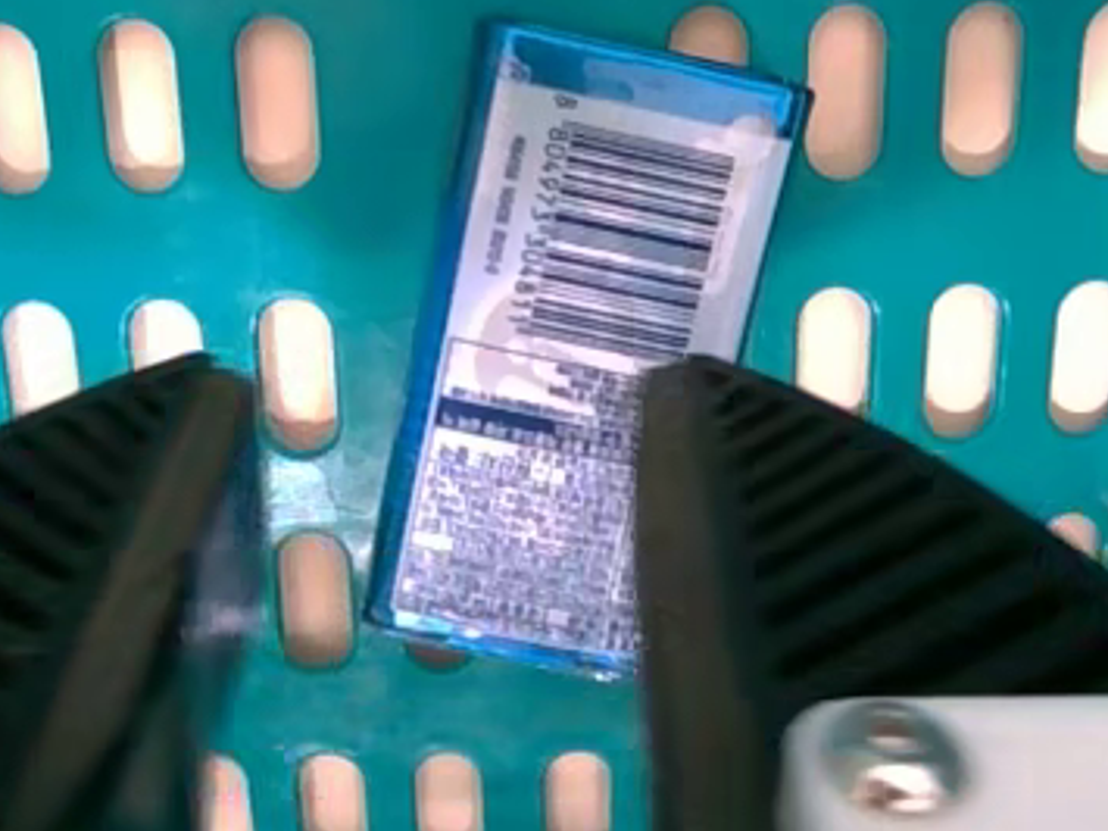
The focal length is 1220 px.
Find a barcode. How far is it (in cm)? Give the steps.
Location: (628, 207)
Opposite edges: (599, 348), (644, 137)
Size in pixels = sqrt((644 - 599)^2 + (348 - 137)^2) = 216 px
True size ≈ 2.6 cm
Distance from the camera = focal length * true size / size in pixels = 1220 * 2.6 / 216 = 14.7 cm
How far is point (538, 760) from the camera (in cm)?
18.8
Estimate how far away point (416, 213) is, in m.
0.163
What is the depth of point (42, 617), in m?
0.085
